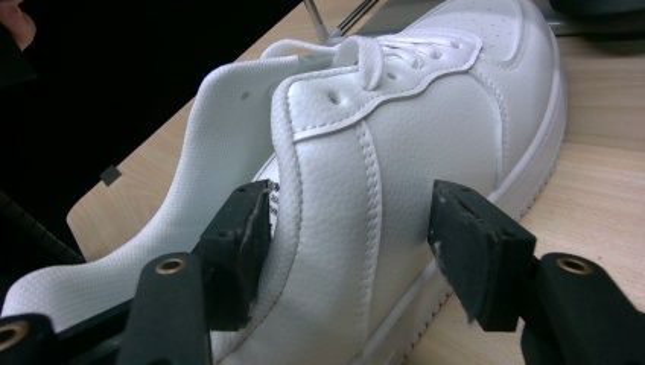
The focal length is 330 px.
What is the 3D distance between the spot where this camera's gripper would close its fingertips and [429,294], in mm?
49

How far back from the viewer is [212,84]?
11.9 centimetres

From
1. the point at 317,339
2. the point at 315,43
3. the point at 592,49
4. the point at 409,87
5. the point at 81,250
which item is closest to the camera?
the point at 317,339

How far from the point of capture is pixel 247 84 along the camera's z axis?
12.3cm

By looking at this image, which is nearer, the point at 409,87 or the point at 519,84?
the point at 409,87

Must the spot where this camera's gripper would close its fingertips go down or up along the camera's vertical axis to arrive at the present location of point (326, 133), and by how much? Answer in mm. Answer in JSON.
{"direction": "up", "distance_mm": 19}

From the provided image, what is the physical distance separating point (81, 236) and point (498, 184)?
37.3cm

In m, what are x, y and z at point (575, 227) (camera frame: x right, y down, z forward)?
(0.108, 0.019, 0.139)

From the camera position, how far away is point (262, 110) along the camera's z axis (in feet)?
0.424

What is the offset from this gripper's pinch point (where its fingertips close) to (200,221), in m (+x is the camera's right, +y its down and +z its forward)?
(-0.053, 0.008, 0.008)

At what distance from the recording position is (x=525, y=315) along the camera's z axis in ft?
0.214

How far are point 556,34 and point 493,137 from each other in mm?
155

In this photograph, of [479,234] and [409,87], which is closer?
[479,234]

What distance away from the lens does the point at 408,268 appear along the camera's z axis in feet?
0.327

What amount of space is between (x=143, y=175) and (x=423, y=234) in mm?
349

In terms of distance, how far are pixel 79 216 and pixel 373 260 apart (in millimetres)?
389

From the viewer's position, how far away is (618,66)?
18.5 cm

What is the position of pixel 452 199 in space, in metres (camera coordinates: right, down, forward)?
(0.032, 0.004, 0.082)

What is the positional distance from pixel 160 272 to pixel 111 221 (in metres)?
0.317

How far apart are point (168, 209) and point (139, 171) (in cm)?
29.4

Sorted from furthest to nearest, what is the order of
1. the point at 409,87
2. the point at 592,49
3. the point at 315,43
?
1. the point at 315,43
2. the point at 592,49
3. the point at 409,87

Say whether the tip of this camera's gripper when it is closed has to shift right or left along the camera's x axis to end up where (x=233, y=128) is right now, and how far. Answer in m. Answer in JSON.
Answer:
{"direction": "left", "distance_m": 0.043}

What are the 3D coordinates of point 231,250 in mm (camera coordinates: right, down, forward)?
(-18, 14, 66)

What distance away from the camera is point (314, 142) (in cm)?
8.5

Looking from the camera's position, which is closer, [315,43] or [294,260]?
[294,260]

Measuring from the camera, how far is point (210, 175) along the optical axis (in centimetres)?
12.9

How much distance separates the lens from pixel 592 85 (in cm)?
18.3
